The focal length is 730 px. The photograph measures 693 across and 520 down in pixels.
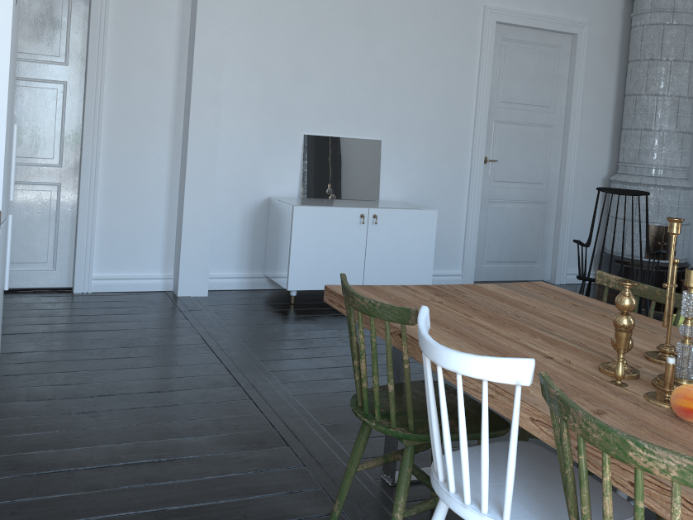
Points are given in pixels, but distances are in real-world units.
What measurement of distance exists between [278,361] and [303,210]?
1437mm

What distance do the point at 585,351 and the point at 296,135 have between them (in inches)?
152

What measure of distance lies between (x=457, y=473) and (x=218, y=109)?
3.79 metres

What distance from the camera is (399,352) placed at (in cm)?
276

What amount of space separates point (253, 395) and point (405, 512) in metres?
1.47

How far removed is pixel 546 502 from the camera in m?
1.87

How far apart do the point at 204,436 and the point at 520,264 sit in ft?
14.7

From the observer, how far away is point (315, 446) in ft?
10.2

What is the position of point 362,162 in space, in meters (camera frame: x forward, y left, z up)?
(5.93, -0.13, 0.80)

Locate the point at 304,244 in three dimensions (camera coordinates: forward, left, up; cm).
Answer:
(527, 30, 12)

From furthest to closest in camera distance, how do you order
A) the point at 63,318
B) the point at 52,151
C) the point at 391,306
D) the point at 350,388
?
the point at 52,151 → the point at 63,318 → the point at 350,388 → the point at 391,306

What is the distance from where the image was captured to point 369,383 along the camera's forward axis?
12.8 feet

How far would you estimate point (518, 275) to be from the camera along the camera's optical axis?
6.91m

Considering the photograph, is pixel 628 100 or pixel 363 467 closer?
pixel 363 467

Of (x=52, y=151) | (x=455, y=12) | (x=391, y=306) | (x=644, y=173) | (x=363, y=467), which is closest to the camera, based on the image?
(x=391, y=306)

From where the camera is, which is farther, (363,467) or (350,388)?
(350,388)

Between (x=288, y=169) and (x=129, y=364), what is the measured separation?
7.67 feet

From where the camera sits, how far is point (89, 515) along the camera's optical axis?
2451mm

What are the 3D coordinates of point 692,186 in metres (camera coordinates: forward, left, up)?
(6.60, -3.11, 0.67)

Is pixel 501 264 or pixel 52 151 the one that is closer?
pixel 52 151

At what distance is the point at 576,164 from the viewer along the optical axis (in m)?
6.86

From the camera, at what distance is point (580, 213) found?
23.0ft

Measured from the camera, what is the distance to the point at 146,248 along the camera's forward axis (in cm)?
536
